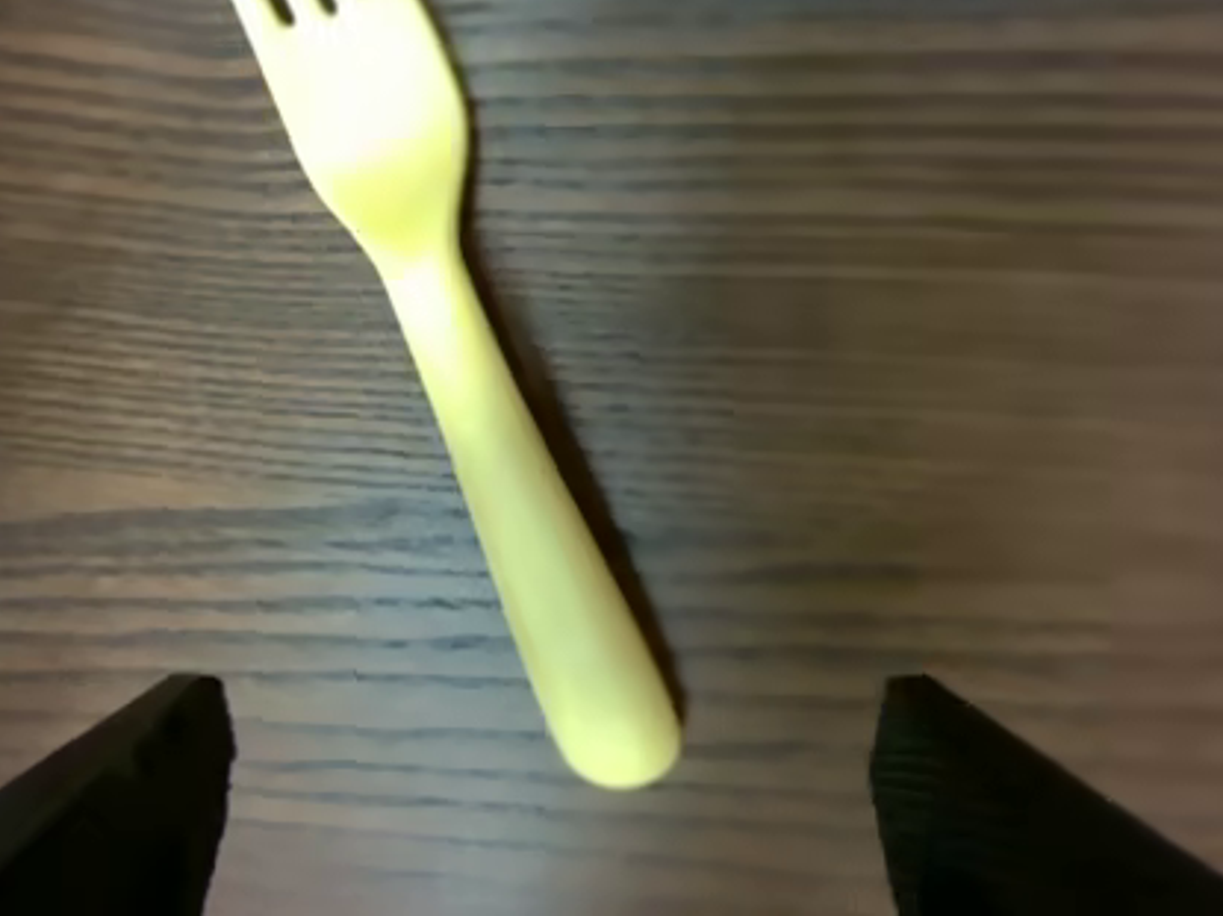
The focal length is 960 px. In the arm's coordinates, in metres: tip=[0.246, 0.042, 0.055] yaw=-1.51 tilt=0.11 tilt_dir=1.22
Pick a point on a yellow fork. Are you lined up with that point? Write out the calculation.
Yellow fork: at (352, 57)
Where the gripper would land: (578, 449)
Offset right in the picture ≈ -0.031 m
Offset up in the picture ≈ 0.060 m
Picture right, in the arm's axes = (cos(yaw), sin(yaw)) = (cos(-1.51), sin(-1.51)) = (0.061, -0.998)
Picture up, in the arm's axes = (-sin(yaw), cos(yaw)) = (0.998, 0.061)
Move = offset right × picture right + offset up × picture up = -0.031 × (0.061, -0.998) + 0.060 × (0.998, 0.061) = (0.058, 0.035) m
Target = tip + move = (0.246, 0.042) + (0.058, 0.035) = (0.304, 0.077) m
Distance to move = √(0.058² + 0.035²) = 0.068 m
Lined up (within 0.02 m)? 0.068 ≥ 0.02, so no
